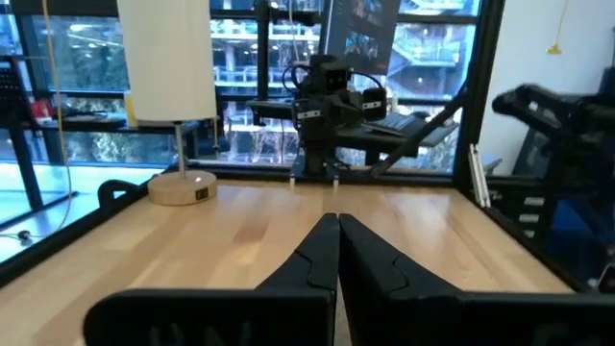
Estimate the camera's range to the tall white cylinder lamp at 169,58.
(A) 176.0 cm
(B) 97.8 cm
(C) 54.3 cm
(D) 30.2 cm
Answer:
C
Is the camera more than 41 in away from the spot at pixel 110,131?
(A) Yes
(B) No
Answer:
A
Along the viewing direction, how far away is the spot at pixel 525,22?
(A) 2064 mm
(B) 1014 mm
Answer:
A
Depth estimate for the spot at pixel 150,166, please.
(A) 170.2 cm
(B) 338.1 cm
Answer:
B
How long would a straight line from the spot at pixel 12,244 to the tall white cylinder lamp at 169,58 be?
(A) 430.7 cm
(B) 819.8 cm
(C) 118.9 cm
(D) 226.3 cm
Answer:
D
